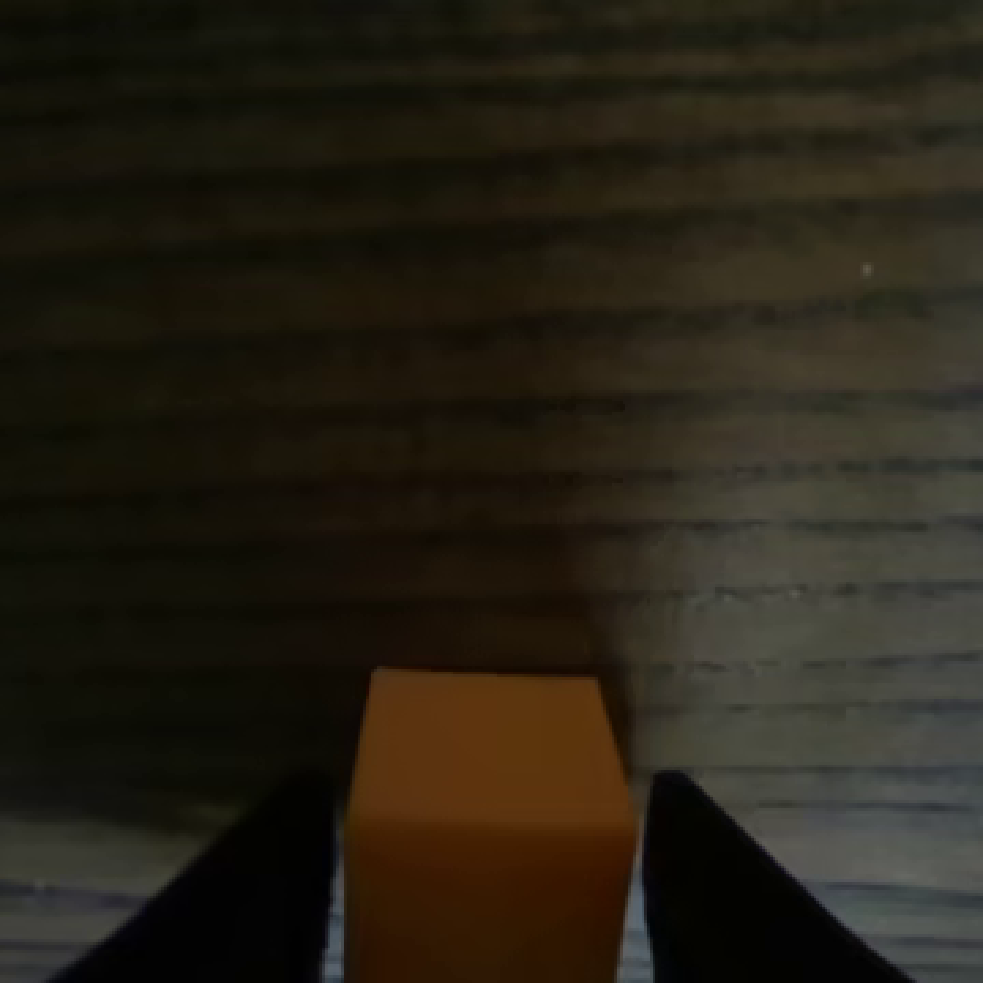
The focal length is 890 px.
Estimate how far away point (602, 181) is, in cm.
9.0
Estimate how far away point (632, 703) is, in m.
0.107
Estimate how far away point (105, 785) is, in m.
0.107
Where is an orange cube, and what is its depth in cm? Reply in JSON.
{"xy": [487, 817], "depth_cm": 7.7}
